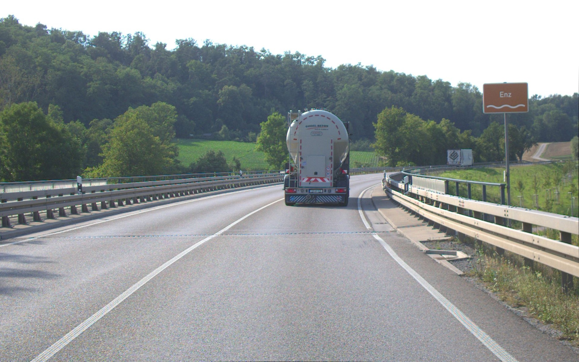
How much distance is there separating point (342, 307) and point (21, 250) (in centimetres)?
863

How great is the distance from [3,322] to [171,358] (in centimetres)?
251

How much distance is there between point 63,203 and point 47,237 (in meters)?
6.75

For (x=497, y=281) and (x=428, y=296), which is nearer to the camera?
(x=428, y=296)

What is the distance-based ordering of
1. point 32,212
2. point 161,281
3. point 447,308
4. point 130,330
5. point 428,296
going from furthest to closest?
point 32,212 > point 161,281 > point 428,296 > point 447,308 > point 130,330

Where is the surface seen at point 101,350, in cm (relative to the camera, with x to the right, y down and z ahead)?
(-150, 139, 835)

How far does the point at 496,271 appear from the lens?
13.9 m

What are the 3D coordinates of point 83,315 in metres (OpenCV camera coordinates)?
(-2.03, 1.37, 10.30)

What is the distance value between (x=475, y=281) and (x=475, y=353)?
5.28 metres

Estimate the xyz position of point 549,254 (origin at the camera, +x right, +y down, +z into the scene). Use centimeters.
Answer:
(298, 87, 1179)

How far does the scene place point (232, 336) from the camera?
913cm

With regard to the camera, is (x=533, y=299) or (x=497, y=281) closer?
(x=533, y=299)

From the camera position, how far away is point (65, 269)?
14639 millimetres

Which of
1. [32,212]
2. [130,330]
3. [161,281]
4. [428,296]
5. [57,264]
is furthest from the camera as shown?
[32,212]

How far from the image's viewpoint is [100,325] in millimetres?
9807

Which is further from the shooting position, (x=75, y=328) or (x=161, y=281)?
(x=161, y=281)

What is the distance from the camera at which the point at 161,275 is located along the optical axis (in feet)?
46.3

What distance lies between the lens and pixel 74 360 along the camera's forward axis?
313 inches

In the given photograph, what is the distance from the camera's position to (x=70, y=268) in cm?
1492

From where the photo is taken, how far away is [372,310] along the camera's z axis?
1083 cm

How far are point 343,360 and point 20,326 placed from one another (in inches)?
127

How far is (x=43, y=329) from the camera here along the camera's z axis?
940cm

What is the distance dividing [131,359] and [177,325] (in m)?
1.78
